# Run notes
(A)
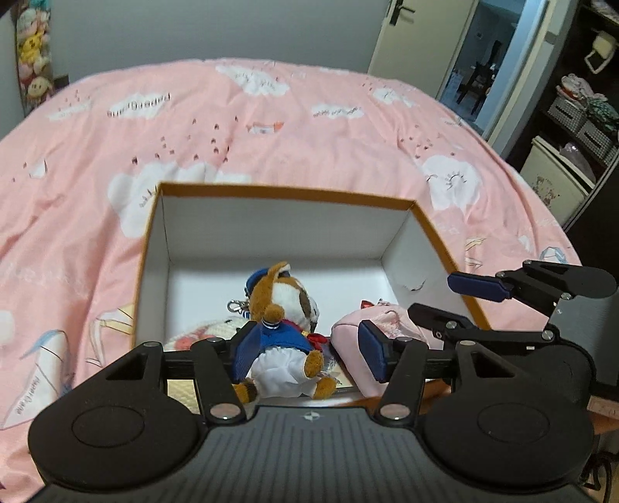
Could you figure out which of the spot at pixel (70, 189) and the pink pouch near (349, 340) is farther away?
the spot at pixel (70, 189)

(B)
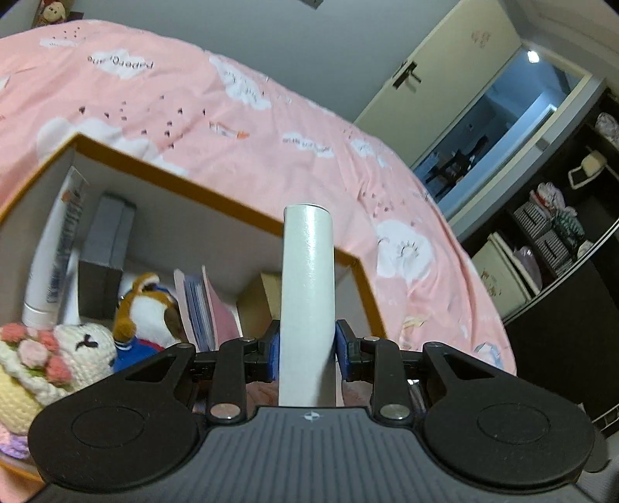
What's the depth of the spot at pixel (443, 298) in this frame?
0.483m

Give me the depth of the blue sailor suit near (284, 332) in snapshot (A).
0.212m

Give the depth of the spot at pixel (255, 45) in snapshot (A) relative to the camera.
1.531m

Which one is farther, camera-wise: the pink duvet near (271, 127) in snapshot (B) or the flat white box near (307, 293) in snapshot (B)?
the pink duvet

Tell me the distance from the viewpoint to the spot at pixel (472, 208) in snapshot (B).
1.906m

